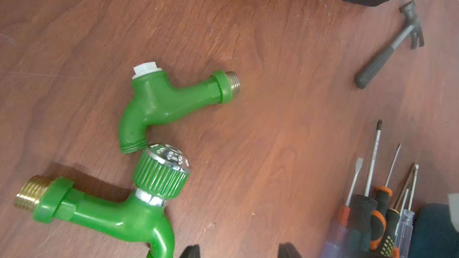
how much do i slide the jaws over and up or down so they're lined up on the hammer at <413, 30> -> right 0.274 m / up 0.071 m
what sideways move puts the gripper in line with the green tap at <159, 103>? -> left 0.063 m
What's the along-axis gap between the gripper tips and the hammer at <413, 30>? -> 0.301 m
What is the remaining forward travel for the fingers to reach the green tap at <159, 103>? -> 0.088 m
